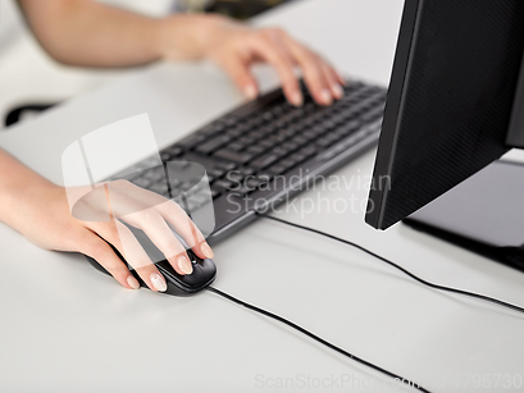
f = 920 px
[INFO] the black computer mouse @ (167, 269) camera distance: 755 mm
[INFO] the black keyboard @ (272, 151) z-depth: 905 mm
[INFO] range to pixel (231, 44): 1156 mm
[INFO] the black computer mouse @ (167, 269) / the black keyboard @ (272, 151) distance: 206 mm
